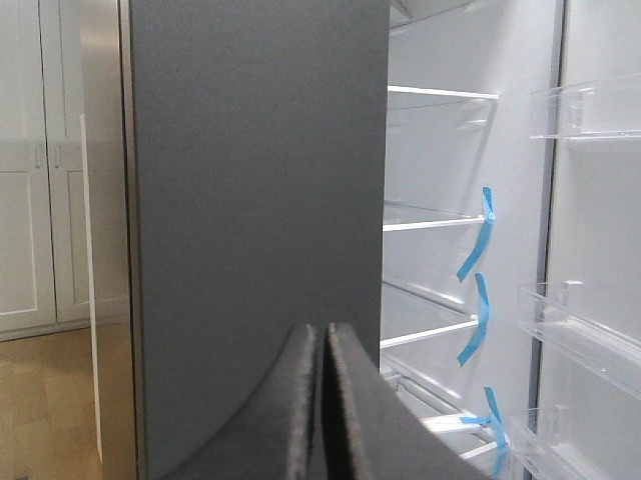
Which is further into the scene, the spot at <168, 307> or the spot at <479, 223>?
spot at <479, 223>
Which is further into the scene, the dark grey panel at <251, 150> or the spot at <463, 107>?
spot at <463, 107>
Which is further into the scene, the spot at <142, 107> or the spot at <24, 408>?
spot at <24, 408>
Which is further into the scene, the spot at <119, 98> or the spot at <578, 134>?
spot at <578, 134>
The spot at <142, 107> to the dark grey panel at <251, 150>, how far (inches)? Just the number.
5.8
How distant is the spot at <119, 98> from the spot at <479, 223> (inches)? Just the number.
26.4
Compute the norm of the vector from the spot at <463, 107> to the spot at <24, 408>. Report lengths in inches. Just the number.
76.2
